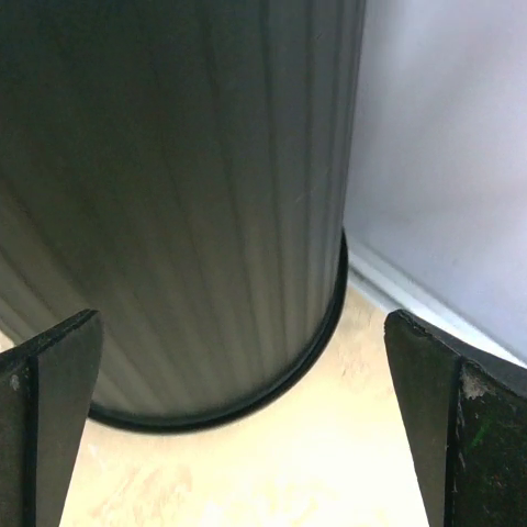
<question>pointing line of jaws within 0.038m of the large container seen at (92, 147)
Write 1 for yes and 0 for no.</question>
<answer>0</answer>
